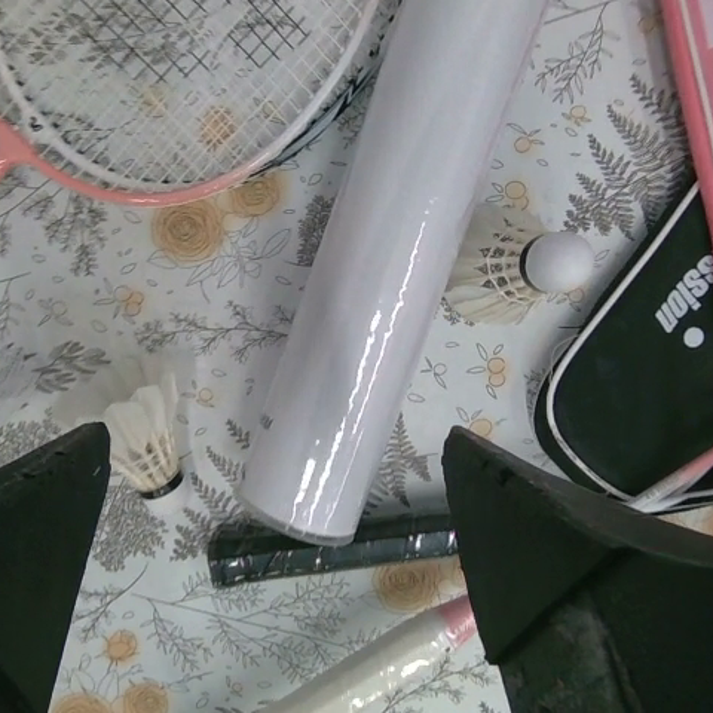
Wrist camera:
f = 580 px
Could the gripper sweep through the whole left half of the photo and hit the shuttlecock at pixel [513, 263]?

no

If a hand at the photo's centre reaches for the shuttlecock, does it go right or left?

right

